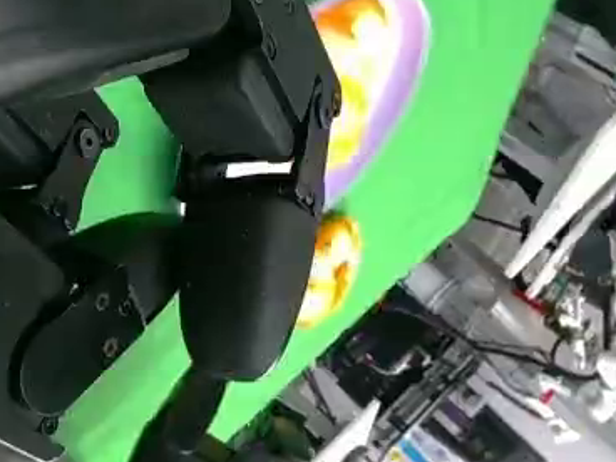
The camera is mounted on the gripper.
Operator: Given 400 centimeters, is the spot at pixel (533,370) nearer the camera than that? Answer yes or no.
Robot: Yes.
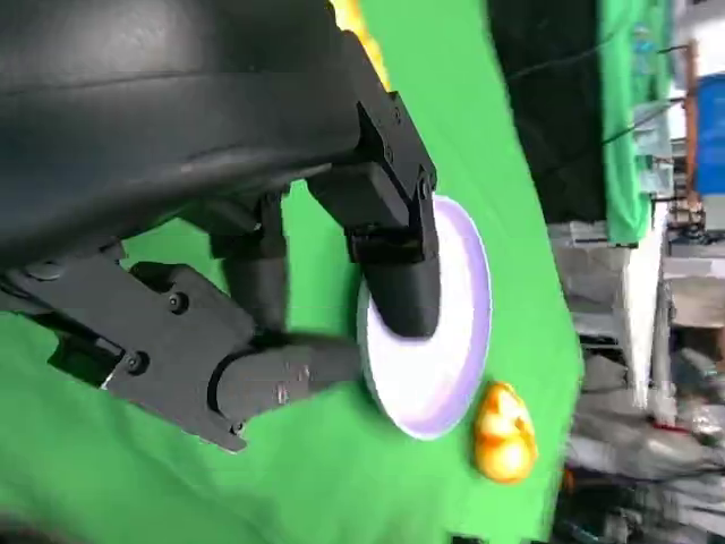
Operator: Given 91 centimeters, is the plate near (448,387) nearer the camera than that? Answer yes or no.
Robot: Yes.
